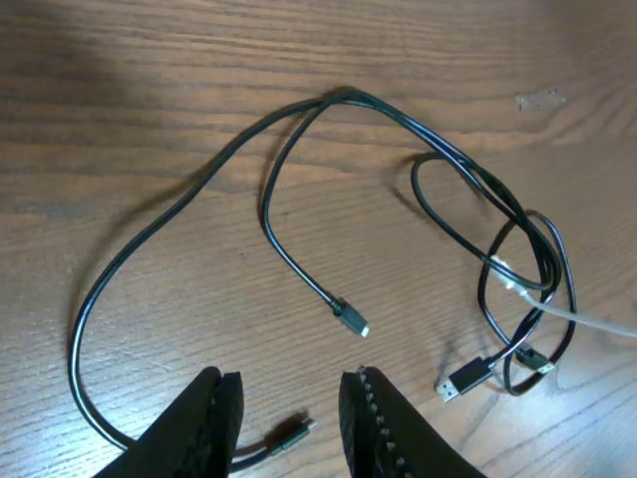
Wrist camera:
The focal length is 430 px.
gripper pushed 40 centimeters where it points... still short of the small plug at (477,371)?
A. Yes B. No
B. No
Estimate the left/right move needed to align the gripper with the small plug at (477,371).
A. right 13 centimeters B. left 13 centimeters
A. right 13 centimeters
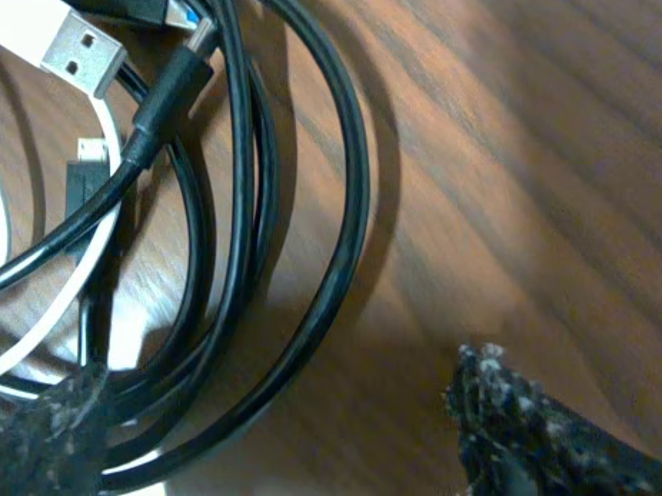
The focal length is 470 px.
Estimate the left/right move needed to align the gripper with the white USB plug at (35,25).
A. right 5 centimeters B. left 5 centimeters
B. left 5 centimeters
